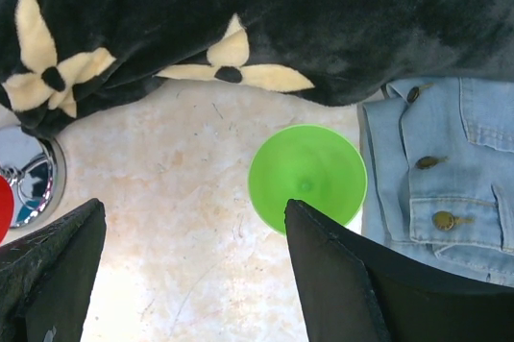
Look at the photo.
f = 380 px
Estimate how much forward motion is left before the fingertips draw level with the green bowl at (307, 163). (in centimetres) No need to be exact. Return JSON. Answer: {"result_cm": 9}
How far should the hand move laterally to line up with the green bowl at (307, 163), in centimetres? No need to be exact. Return JSON. Positive means left. Answer: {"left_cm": -8}
